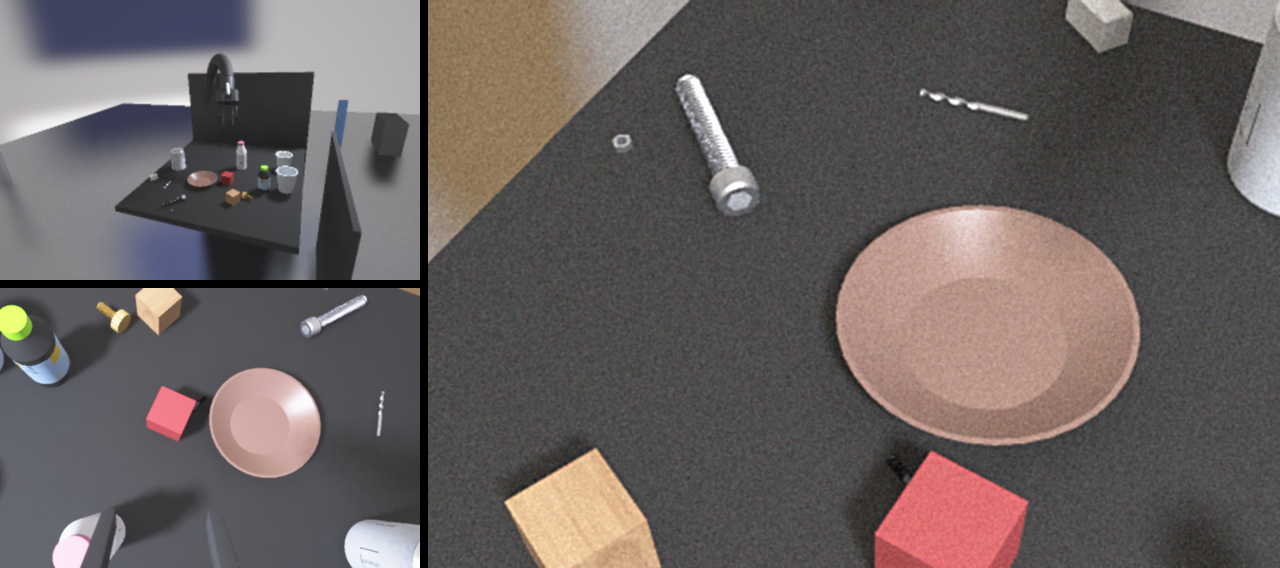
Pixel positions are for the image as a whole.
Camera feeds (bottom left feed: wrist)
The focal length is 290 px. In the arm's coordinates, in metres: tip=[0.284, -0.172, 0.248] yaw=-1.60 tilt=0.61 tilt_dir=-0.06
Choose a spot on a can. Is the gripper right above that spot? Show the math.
Can: pixel (403, 557)
Spot straight below the gripper: (158, 503)
Error right in the picture ≈ 0.244 m
Error up in the picture ≈ -0.048 m
Picture right, in the arm's axes = (cos(yaw), sin(yaw)) = (cos(-1.60), sin(-1.60)) = (-0.029, -1.000)
Picture up, in the arm's axes = (-sin(yaw), cos(yaw)) = (1.000, -0.029)
Move = error right × picture right + error up × picture up = 0.244 × (-0.029, -1.000) + (-0.048) × (1.000, -0.029) = (-0.055, -0.243) m
New position = tip + move = (0.284, -0.172) + (-0.055, -0.243) = (0.229, -0.415) m
Length of the move = √((-0.055)² + (-0.243)²) = 0.249 m
Lined up (within 0.02 m)? 0.249 ≥ 0.02, so no
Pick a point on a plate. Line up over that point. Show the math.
Plate: pixel (265, 422)
Spot straight below the gripper: (158, 503)
Error right in the picture ≈ 0.144 m
Error up in the picture ≈ 0.109 m
Picture right, in the arm's axes = (cos(yaw), sin(yaw)) = (cos(-1.60), sin(-1.60)) = (-0.029, -1.000)
Picture up, in the arm's axes = (-sin(yaw), cos(yaw)) = (1.000, -0.029)
Move = error right × picture right + error up × picture up = 0.144 × (-0.029, -1.000) + 0.109 × (1.000, -0.029) = (0.105, -0.147) m
New position = tip + move = (0.284, -0.172) + (0.105, -0.147) = (0.389, -0.319) m
Length of the move = √(0.105² + (-0.147)²) = 0.181 m
Lined up before the move (within 0.02 m)? 0.181 ≥ 0.02, so no
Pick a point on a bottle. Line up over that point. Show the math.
Bottle: pixel (79, 544)
Spot straight below the gripper: (158, 503)
Error right in the picture ≈ -0.062 m
Error up in the picture ≈ -0.028 m
Picture right, in the arm's axes = (cos(yaw), sin(yaw)) = (cos(-1.60), sin(-1.60)) = (-0.029, -1.000)
Picture up, in the arm's axes = (-sin(yaw), cos(yaw)) = (1.000, -0.029)
Move = error right × picture right + error up × picture up = -0.062 × (-0.029, -1.000) + (-0.028) × (1.000, -0.029) = (-0.026, 0.063) m
New position = tip + move = (0.284, -0.172) + (-0.026, 0.063) = (0.258, -0.109) m
Length of the move = √((-0.026)² + 0.063²) = 0.068 m
Lined up before the move (within 0.02 m)? 0.068 ≥ 0.02, so no
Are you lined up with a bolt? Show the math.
Bolt: pixel (198, 403)
Spot straight below the gripper: (158, 503)
Error right in the picture ≈ 0.053 m
Error up in the picture ≈ 0.134 m
Picture right, in the arm's axes = (cos(yaw), sin(yaw)) = (cos(-1.60), sin(-1.60)) = (-0.029, -1.000)
Picture up, in the arm's axes = (-sin(yaw), cos(yaw)) = (1.000, -0.029)
Move = error right × picture right + error up × picture up = 0.053 × (-0.029, -1.000) + 0.134 × (1.000, -0.029) = (0.132, -0.057) m
New position = tip + move = (0.284, -0.172) + (0.132, -0.057) = (0.416, -0.229) m
Length of the move = √(0.132² + (-0.057)²) = 0.144 m
Lined up (within 0.02 m)? 0.144 ≥ 0.02, so no
